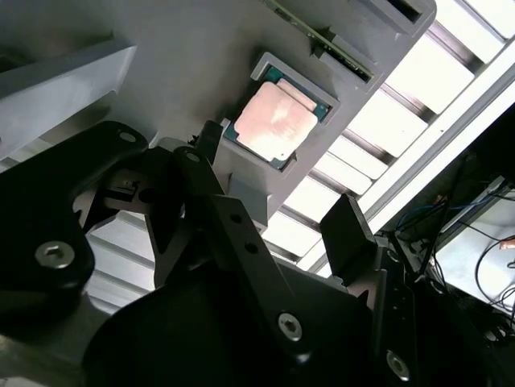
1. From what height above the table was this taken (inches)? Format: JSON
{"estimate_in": 8.3}
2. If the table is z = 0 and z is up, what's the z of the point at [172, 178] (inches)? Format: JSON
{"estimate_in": 4.7}
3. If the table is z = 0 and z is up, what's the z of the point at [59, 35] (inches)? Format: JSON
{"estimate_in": 0.0}
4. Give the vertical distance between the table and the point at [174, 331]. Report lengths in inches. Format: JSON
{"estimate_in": 6.9}
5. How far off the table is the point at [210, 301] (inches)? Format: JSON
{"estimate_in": 6.6}
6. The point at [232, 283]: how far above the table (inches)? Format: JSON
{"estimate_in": 6.3}
